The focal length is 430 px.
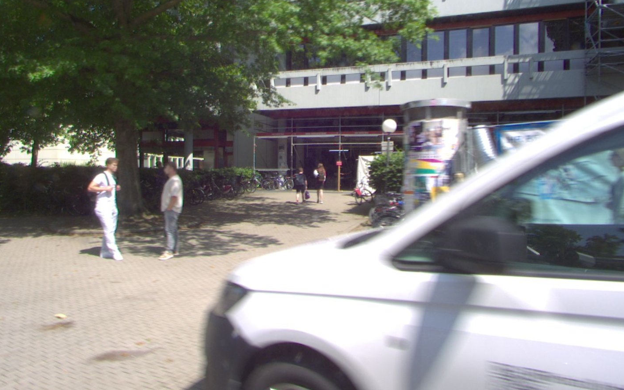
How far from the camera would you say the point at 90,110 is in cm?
1132

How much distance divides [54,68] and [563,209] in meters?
9.29

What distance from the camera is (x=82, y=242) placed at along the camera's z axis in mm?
9110

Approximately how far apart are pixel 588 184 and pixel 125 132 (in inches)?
473

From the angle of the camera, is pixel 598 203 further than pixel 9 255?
No

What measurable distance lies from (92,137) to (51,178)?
3201cm

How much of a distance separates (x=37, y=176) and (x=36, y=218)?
2.92m

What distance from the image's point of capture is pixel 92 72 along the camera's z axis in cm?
977

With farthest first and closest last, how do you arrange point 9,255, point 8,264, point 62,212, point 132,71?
point 62,212
point 132,71
point 9,255
point 8,264

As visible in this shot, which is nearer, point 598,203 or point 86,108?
point 598,203

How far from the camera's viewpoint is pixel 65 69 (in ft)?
31.0

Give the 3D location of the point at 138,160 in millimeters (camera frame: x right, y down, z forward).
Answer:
(-4865, -934, 11894)

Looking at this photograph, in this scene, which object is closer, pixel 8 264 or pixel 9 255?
pixel 8 264

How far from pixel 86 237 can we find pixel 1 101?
4.90 metres

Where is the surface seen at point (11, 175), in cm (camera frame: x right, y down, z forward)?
(-1122, -71, 1582)

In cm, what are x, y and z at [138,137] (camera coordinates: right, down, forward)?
(-489, -157, 1192)

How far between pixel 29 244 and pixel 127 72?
4260mm

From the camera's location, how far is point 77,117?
11.0m

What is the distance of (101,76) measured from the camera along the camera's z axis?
9.86 metres

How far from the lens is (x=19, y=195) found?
15650 millimetres

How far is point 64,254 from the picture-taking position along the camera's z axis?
7.92 meters

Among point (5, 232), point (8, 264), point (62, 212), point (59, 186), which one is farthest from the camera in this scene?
point (59, 186)

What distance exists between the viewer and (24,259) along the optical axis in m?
7.52
